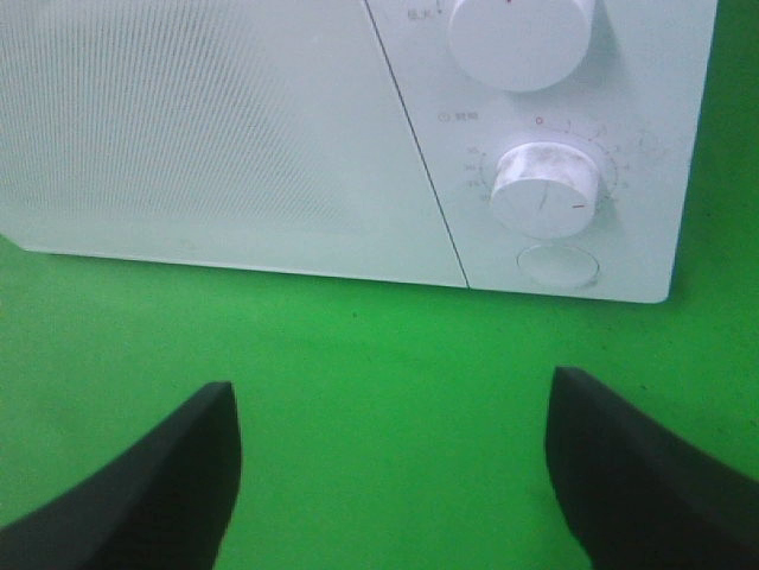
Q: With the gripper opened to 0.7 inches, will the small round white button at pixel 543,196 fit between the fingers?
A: No
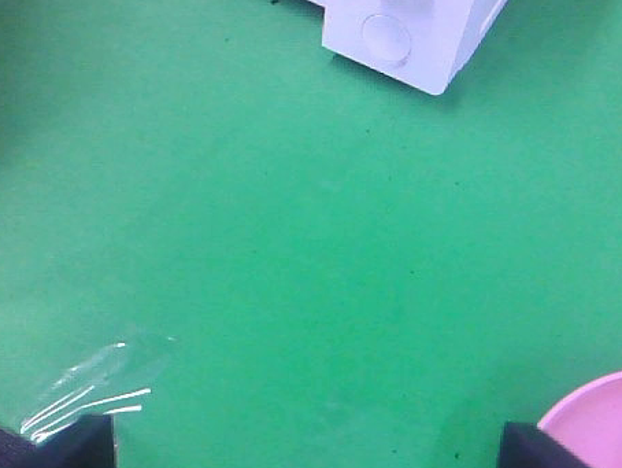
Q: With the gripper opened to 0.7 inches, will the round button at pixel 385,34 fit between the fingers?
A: No
